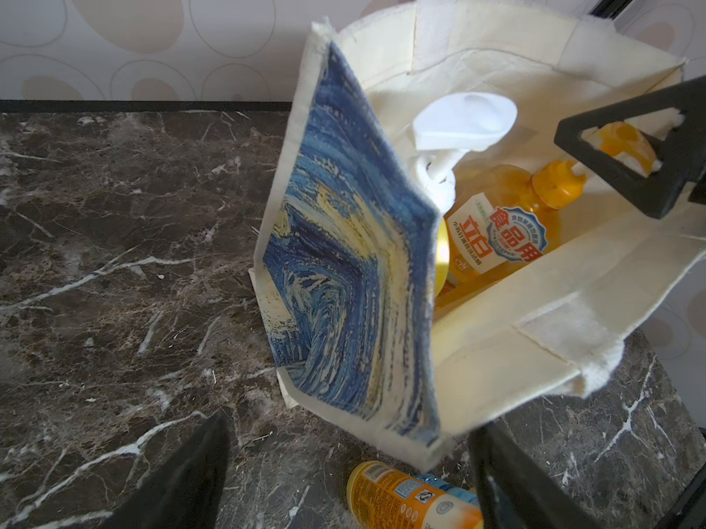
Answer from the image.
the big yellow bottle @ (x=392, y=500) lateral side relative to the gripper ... right
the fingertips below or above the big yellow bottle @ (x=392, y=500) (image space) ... above
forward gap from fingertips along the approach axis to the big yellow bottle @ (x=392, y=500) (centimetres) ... 6.3
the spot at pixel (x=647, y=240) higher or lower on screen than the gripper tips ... higher
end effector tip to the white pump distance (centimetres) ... 11.5
